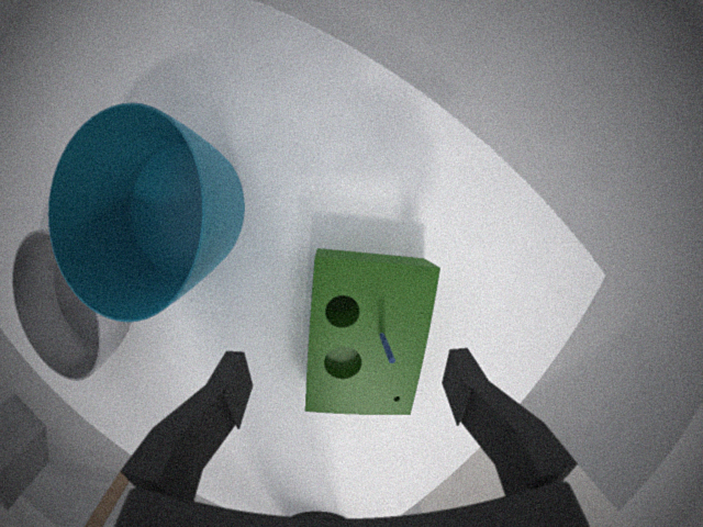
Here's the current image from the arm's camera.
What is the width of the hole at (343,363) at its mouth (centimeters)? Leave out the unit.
2.8
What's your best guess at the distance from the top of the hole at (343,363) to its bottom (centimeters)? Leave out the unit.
1.3
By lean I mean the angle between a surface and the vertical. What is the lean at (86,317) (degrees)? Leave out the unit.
90
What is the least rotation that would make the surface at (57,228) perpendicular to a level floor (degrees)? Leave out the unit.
1
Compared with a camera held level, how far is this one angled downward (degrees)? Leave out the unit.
79
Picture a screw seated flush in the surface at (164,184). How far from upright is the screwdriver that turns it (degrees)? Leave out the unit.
0
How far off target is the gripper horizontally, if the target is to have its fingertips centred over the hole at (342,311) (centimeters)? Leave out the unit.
0.8
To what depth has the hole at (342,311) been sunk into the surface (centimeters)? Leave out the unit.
3.4
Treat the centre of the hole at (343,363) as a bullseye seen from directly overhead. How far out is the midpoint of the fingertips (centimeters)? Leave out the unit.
3.2
